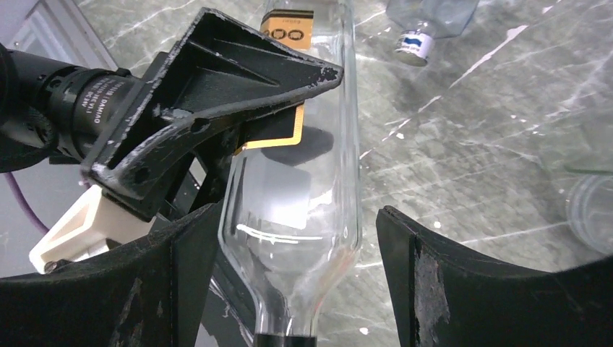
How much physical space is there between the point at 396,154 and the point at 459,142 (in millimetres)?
71

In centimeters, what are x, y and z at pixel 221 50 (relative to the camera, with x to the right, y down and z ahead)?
(-4.9, -6.6, 17.1)

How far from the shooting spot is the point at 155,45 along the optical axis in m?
0.463

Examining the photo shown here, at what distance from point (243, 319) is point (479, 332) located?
421 mm

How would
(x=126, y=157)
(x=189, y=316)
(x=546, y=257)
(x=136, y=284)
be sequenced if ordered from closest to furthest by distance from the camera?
(x=136, y=284) < (x=189, y=316) < (x=126, y=157) < (x=546, y=257)

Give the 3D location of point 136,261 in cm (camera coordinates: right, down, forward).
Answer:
(-4.5, 2.3, 8.0)

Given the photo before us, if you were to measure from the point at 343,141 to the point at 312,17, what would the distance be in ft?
0.280

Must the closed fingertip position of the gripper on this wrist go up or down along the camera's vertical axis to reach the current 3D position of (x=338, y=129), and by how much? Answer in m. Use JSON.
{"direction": "up", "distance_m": 0.042}

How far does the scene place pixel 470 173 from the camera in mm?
355

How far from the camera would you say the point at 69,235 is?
14.7cm

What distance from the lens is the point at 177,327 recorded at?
0.100 m

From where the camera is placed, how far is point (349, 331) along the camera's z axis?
0.393m

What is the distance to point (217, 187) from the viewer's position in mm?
189

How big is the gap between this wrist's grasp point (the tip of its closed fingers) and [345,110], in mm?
69

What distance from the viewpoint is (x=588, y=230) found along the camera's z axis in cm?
32.0

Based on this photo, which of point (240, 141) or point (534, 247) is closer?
point (240, 141)

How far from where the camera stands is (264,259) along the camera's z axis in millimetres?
147

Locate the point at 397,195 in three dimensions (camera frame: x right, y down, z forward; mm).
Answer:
(102, 28, 376)

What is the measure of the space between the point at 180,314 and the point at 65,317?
5.0 centimetres

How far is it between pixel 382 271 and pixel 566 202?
0.212 meters

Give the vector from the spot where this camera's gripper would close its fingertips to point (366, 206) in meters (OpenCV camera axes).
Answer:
(0.072, 0.024, 0.237)

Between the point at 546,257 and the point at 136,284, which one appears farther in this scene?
the point at 546,257

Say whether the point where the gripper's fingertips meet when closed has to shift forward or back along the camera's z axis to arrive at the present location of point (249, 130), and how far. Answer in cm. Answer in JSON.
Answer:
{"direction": "forward", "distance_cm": 2.4}

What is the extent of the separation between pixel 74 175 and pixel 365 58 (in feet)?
1.589

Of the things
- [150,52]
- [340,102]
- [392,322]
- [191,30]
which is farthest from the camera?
[150,52]

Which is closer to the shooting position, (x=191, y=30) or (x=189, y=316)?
(x=189, y=316)

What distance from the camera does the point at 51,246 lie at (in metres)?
0.145
